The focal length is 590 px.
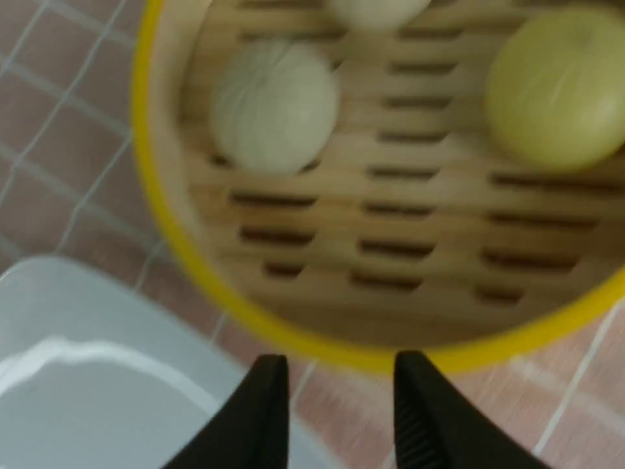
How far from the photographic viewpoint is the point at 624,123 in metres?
0.197

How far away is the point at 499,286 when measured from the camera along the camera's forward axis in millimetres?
210

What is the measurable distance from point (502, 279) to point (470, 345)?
3.6 cm

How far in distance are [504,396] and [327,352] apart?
3.60 inches

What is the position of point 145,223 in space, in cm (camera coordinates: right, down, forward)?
(-8.7, -0.6, 31.0)

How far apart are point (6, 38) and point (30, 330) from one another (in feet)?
0.623

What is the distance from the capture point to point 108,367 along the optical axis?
288 millimetres

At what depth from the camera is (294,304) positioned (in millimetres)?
229

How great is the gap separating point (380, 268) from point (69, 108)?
8.64 inches

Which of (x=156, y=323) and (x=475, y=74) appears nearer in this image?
(x=475, y=74)

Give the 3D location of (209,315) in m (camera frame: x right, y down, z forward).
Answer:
(-0.050, 0.039, 0.285)

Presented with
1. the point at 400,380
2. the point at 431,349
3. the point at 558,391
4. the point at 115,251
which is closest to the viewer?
the point at 400,380

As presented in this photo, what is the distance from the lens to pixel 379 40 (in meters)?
0.247

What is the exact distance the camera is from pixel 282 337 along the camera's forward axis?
0.206 metres

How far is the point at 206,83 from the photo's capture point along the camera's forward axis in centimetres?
25.7

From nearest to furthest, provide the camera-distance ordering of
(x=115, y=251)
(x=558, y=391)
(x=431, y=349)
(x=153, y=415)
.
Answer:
(x=431, y=349), (x=558, y=391), (x=153, y=415), (x=115, y=251)

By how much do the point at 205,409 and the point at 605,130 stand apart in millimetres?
200

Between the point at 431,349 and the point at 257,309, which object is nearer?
the point at 431,349

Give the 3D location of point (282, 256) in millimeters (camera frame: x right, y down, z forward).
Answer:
(-12, 9, 236)

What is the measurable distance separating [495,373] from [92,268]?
20.7 centimetres

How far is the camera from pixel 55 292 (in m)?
0.290

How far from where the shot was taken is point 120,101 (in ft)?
1.087
